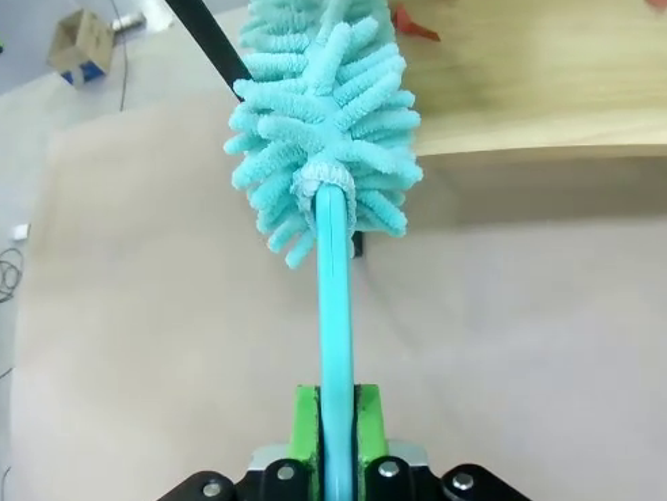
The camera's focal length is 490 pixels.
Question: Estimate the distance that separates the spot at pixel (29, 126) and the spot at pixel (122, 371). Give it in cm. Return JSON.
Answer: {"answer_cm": 210.2}

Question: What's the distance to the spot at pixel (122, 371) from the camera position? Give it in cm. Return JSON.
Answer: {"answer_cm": 46.5}

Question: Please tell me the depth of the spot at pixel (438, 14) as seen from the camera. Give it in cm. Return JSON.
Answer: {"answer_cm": 27.8}

